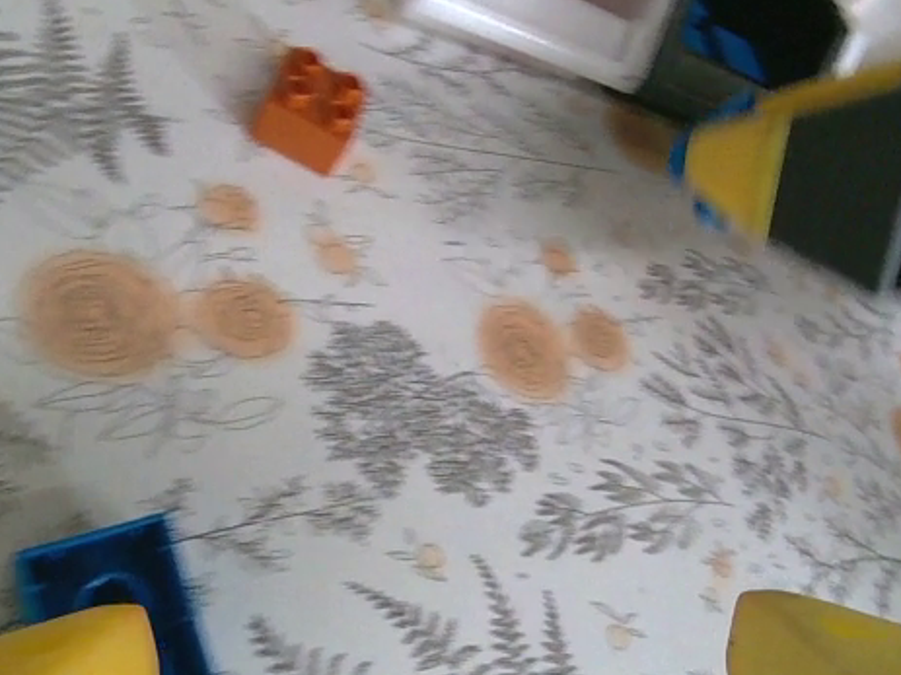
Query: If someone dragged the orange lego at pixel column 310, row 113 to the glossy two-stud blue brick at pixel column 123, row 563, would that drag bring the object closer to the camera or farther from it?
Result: closer
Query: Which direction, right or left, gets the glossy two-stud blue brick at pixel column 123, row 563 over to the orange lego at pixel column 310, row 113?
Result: right
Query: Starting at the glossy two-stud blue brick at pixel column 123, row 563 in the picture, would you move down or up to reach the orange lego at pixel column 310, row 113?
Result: up
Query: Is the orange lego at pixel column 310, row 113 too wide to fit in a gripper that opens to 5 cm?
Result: no
